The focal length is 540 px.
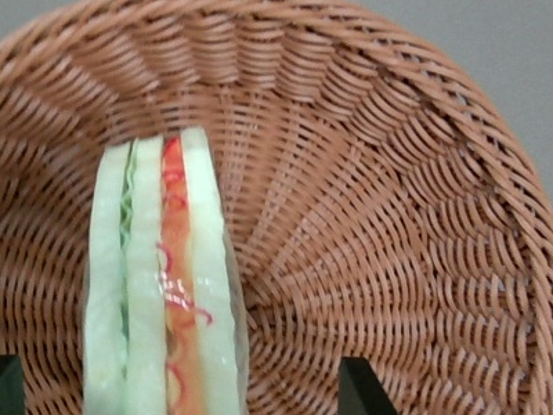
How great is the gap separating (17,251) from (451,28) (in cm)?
23.5

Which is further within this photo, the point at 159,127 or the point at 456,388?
the point at 456,388

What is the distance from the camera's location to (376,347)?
26.6 cm

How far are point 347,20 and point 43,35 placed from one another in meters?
0.116

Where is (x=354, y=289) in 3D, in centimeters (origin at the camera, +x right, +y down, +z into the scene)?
(3.6, 3.9, 26.1)

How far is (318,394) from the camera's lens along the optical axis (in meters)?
0.267

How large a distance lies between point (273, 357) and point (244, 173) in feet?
0.296

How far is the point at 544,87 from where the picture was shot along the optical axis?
0.914 ft

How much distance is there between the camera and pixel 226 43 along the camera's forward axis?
21.8 centimetres

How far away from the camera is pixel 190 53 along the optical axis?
221 millimetres

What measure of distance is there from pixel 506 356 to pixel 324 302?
0.266 feet

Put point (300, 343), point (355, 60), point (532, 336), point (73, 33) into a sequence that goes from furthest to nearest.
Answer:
point (300, 343), point (532, 336), point (355, 60), point (73, 33)

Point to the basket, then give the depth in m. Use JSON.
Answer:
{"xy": [401, 228], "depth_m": 0.261}

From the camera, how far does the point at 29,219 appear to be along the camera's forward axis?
24.0cm

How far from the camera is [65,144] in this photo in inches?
9.35

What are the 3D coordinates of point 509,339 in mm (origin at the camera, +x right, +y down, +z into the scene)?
(100, 57, 243)

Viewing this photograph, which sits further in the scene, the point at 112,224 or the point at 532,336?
the point at 532,336

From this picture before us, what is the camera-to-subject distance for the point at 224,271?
188mm
